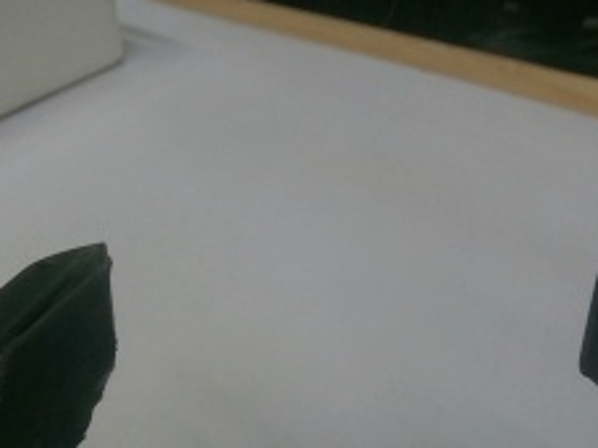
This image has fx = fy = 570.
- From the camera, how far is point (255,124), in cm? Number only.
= 39.8
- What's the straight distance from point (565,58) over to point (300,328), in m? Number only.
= 1.896
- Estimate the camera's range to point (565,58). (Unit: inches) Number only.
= 72.8
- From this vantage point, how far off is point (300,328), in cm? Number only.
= 25.4
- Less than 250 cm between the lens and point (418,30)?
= Yep
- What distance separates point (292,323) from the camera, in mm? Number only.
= 257
